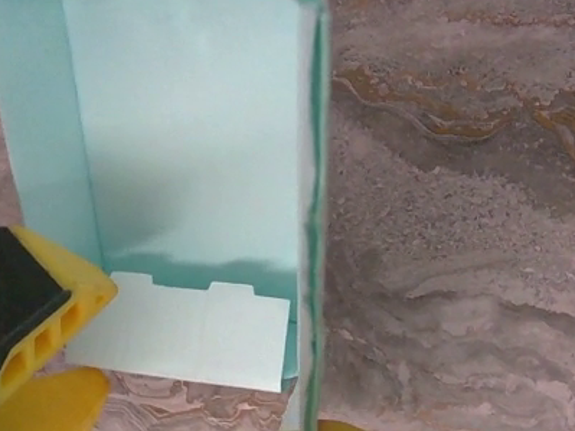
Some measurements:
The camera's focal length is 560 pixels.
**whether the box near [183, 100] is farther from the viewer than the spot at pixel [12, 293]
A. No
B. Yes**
B. Yes

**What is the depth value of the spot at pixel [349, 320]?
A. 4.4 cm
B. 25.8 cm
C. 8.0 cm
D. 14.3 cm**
B. 25.8 cm

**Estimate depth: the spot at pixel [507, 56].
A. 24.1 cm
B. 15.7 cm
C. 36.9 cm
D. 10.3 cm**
A. 24.1 cm

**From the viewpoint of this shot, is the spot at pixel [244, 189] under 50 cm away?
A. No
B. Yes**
B. Yes

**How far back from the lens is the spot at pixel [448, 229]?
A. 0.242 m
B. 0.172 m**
A. 0.242 m

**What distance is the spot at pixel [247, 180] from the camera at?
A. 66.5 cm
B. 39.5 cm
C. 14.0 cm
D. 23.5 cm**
D. 23.5 cm

